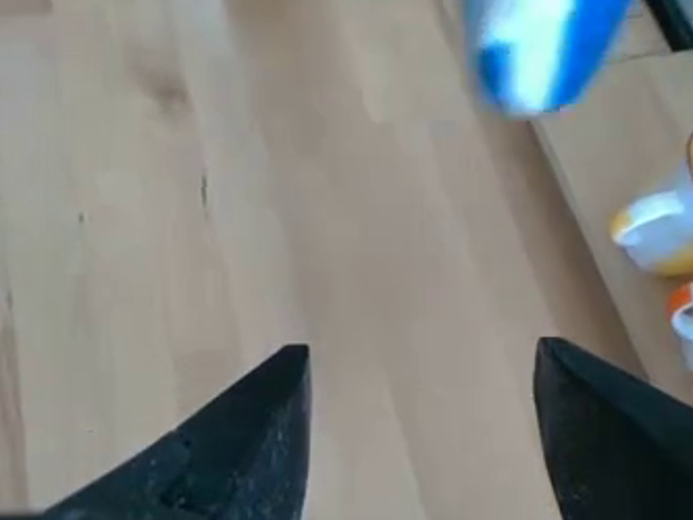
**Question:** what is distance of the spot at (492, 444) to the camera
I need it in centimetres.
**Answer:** 46.8 centimetres

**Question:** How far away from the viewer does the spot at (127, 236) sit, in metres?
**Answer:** 0.481 metres

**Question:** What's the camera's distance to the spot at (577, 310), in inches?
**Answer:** 20.7 inches

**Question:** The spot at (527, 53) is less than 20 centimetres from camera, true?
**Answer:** no

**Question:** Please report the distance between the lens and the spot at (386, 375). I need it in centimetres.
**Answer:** 47.5 centimetres

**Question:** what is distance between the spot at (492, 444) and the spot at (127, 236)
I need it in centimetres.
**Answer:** 29.4 centimetres

